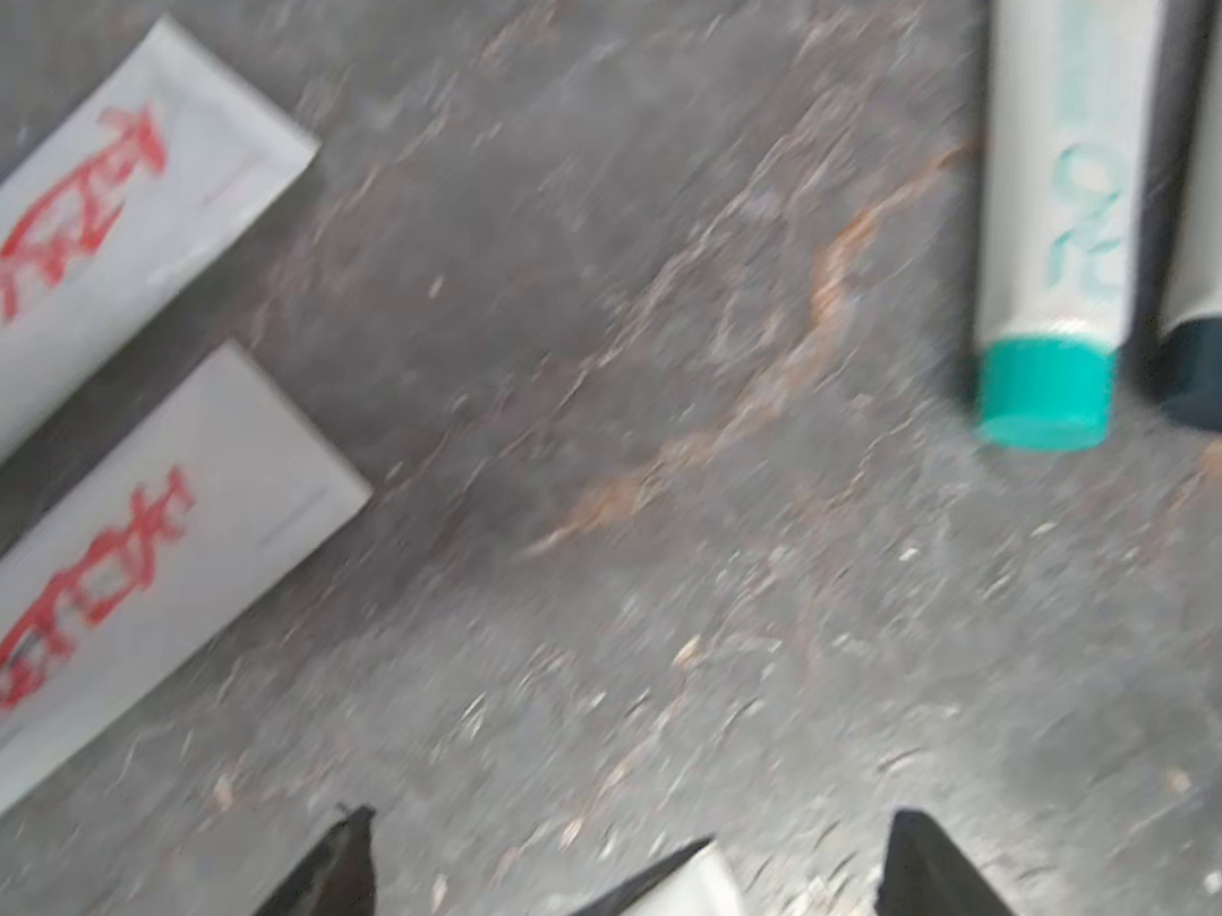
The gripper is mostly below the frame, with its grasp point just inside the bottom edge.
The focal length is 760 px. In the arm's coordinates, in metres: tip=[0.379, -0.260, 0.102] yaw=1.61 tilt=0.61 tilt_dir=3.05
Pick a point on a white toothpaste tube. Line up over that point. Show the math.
White toothpaste tube: at (172, 157)
Going straight down, the gripper lands at: (585, 732)
Offset right in the image ≈ -0.094 m
Offset up in the image ≈ 0.123 m
Image right, in the arm's axes = (cos(yaw), sin(yaw)) = (cos(1.61), sin(1.61)) = (-0.039, 0.999)
Image up, in the arm's axes = (-sin(yaw), cos(yaw)) = (-0.999, -0.039)
Move = offset right × image right + offset up × image up = -0.094 × (-0.039, 0.999) + 0.123 × (-0.999, -0.039) = (-0.119, -0.099) m
New position = tip + move = (0.379, -0.260) + (-0.119, -0.099) = (0.260, -0.359) m
Distance to move = √((-0.119)² + (-0.099)²) = 0.155 m
Lined up before the move (within 0.02 m)? 0.155 ≥ 0.02, so no
